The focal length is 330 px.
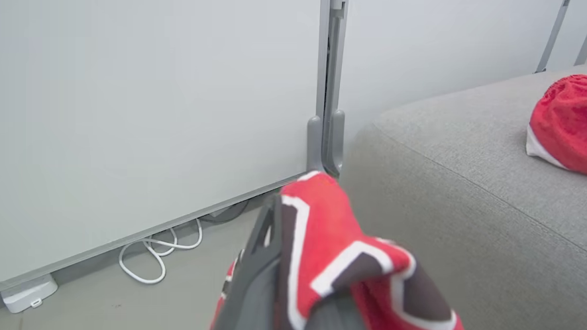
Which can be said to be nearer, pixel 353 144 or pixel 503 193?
pixel 503 193

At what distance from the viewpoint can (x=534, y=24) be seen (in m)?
1.145

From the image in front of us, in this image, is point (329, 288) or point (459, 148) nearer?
point (329, 288)

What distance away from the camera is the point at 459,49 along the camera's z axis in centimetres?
100.7

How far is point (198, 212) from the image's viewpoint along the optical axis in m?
0.785

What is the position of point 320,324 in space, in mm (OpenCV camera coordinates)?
(5, 31, 61)

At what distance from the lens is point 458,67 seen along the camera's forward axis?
1.051 m

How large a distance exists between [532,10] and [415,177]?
104.6 cm

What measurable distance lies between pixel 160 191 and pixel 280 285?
0.702 m

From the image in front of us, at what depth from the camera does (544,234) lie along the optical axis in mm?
345

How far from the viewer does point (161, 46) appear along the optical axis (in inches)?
22.87

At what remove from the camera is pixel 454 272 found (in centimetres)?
43.5

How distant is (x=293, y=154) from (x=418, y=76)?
45.9 centimetres

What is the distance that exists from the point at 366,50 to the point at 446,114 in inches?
14.07

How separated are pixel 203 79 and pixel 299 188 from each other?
612 mm

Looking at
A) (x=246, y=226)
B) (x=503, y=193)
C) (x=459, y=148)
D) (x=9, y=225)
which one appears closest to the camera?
(x=503, y=193)

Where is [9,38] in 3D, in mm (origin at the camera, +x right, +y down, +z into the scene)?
(-413, -185, 463)

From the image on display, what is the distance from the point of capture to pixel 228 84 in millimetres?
680

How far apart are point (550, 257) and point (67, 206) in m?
0.764

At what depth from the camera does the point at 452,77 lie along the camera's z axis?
106.2cm

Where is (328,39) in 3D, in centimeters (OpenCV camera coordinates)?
(8.4, -29.4, 77.0)

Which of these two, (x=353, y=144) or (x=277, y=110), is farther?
(x=277, y=110)

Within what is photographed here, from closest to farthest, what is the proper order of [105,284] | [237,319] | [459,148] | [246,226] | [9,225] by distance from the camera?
[237,319] < [459,148] < [9,225] < [105,284] < [246,226]
